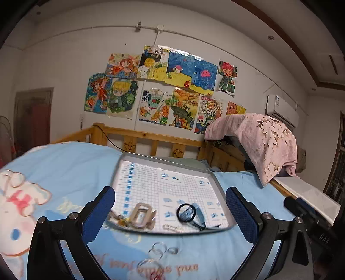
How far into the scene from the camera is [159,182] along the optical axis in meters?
0.403

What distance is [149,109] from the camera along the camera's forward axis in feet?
3.778

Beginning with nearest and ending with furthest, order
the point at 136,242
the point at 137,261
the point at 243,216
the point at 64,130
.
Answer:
the point at 243,216 < the point at 137,261 < the point at 136,242 < the point at 64,130

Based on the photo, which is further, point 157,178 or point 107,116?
point 107,116

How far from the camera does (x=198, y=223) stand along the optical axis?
29.1 centimetres

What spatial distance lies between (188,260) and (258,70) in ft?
6.224

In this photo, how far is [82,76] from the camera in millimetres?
933

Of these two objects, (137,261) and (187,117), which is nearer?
(137,261)

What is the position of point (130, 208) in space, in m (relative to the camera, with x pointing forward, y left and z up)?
(0.290, 0.098, -0.142)

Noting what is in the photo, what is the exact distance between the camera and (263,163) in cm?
53.7

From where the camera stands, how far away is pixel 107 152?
0.435 meters

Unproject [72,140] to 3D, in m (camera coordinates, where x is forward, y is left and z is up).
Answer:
(0.655, 0.601, 0.063)

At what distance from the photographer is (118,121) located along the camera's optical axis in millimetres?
1137

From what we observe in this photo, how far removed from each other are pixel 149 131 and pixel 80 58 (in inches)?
43.26

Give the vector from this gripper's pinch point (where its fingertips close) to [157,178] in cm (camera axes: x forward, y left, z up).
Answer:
(28.4, 4.2, -5.5)

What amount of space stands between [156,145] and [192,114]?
45.7cm

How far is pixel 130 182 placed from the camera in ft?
1.177

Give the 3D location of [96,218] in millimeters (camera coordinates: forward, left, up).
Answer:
(71, 49, -46)

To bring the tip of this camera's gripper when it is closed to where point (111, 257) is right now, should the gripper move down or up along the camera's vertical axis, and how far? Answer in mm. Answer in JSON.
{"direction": "down", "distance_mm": 155}

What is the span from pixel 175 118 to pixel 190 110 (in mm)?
166

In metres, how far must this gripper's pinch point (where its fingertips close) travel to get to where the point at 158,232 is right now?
0.181

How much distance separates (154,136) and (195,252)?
1047 mm

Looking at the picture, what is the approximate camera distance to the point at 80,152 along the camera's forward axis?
369mm

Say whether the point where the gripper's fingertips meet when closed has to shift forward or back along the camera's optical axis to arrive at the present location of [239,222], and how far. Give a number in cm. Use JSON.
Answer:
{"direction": "back", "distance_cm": 5.5}

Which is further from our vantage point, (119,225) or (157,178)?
(157,178)

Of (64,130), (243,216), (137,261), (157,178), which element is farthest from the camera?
(64,130)

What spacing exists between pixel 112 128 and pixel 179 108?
2.082 ft
